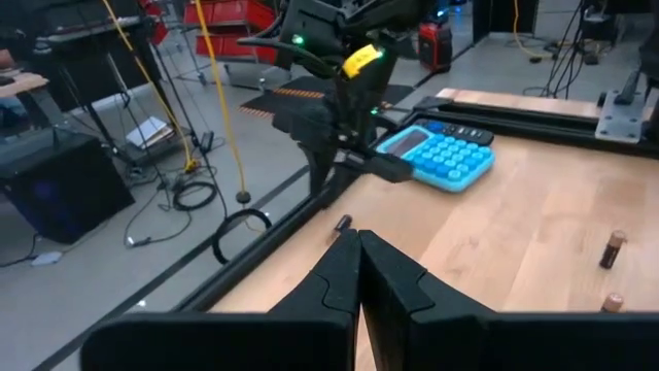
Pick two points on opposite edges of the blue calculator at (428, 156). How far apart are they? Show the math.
Actual size ≈ 15.9 cm
Edges: (383, 143), (482, 173)
Size in pixels = sqrt((482 - 383)^2 + (173 - 143)^2) = 103 px
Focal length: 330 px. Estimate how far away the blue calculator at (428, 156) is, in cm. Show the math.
Depth = focal length * actual size / size in pixels = 330 * 15.9 / 103 = 50.9 cm
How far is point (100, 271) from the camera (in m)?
1.721
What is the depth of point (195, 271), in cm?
161.3
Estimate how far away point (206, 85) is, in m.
4.244
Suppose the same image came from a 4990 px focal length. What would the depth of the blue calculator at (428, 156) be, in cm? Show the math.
Depth = focal length * actual size / size in pixels = 4990 * 15.9 / 103 = 770.3 cm
